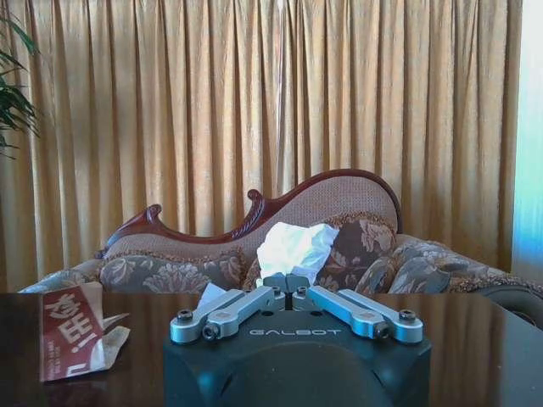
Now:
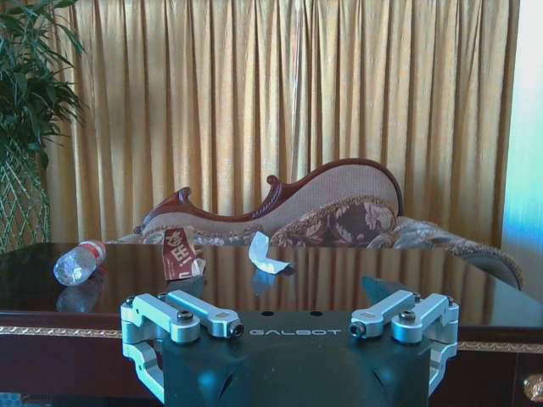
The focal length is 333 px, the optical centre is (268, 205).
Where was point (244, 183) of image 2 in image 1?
[225, 198]
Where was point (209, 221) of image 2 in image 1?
[182, 243]
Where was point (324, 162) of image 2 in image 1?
[313, 173]
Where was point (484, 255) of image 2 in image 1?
[515, 289]
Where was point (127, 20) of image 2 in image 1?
[92, 19]
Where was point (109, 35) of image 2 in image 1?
[71, 35]
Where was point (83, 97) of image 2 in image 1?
[42, 103]
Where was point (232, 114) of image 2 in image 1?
[210, 121]
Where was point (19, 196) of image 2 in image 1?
out of view
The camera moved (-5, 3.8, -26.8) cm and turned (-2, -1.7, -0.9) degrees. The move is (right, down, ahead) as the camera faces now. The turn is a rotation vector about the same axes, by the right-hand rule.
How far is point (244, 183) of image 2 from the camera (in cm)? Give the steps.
Match in image 1: (225, 198)
Lens distortion: small
Corrected for the turn = (225, 198) rotated by (2, 1.7, 0.9) degrees = (235, 186)
Shift in x = 235 - 244 = -9 px, too small to triangulate
Depth by eye: about 265.7 cm
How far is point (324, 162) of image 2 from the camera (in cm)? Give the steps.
Match in image 1: (313, 173)
Lens distortion: small
Corrected for the turn = (313, 173) rotated by (2, 1.7, 0.9) degrees = (324, 162)
Shift in x = 324 - 324 = 0 px, too small to triangulate
Depth by eye: about 262.9 cm
